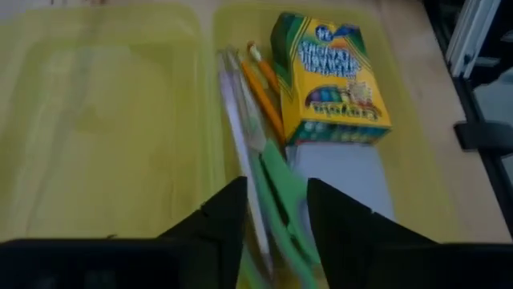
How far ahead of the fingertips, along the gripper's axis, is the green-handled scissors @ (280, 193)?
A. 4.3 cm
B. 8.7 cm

A. 4.3 cm

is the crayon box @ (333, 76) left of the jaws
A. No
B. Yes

A. No

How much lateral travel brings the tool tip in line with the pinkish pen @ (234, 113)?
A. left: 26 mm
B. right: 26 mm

A. left: 26 mm

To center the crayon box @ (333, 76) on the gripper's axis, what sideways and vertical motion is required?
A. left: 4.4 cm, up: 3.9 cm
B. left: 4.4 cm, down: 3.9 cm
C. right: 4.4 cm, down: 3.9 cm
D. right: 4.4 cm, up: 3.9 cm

D. right: 4.4 cm, up: 3.9 cm

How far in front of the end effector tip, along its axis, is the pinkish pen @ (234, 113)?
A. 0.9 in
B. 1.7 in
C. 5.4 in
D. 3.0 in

D. 3.0 in

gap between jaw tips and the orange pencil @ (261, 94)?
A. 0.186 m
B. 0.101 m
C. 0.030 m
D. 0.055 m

B. 0.101 m

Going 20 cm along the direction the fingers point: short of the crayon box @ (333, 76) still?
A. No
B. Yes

A. No

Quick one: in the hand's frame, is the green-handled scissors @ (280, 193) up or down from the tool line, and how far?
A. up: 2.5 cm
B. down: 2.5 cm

B. down: 2.5 cm

